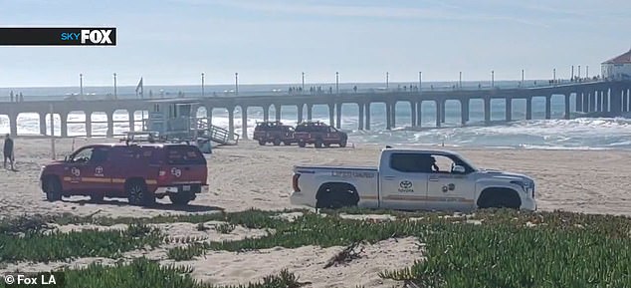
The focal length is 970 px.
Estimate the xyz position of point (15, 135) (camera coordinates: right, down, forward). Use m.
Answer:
(-22.91, -0.68, 74.12)

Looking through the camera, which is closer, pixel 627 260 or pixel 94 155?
pixel 627 260

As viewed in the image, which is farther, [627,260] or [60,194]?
[60,194]

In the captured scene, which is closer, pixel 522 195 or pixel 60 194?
pixel 522 195

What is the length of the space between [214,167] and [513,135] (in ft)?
153

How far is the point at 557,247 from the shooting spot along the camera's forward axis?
9758mm

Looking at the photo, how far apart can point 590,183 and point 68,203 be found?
1661 centimetres

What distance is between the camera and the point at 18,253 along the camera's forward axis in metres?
11.0

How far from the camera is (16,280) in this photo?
8680 mm

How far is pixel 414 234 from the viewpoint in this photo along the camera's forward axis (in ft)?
37.6

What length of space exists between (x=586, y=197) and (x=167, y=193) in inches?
449

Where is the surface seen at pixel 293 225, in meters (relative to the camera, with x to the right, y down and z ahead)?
(-0.31, 1.13, 13.49)

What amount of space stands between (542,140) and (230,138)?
2357cm

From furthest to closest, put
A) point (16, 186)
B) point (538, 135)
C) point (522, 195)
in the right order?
point (538, 135) → point (16, 186) → point (522, 195)

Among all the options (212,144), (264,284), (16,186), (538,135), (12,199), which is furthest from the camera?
(538,135)

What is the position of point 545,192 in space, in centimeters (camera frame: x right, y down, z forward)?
(648, 137, 2730)

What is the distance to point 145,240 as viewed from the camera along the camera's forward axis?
40.4 ft

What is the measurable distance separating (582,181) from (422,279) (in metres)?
24.1

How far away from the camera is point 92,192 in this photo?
2292cm

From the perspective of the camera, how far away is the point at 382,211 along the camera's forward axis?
1673 cm

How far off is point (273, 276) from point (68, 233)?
4769 millimetres

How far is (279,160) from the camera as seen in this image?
42.1 m

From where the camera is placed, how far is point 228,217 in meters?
15.5
